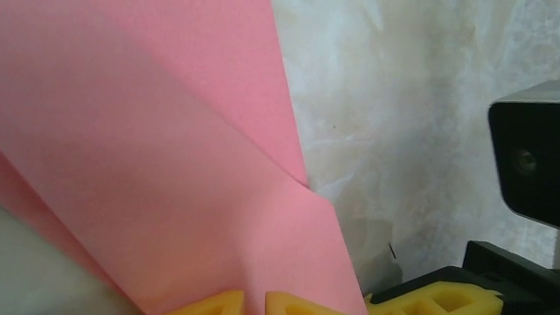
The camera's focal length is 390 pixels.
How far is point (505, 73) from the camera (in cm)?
22.1
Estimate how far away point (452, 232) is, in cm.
19.2
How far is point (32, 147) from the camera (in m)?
0.06
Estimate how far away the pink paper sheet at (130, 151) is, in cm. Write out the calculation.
Physical span ≈ 3.5 cm
Endpoints: (66, 225), (186, 89)
Apparent span = √((186 − 66)² + (225 − 89)²) = 181 px
Distance from the camera = focal length × physical span / apparent span = 390 × 3.5 / 181 = 7.5 cm
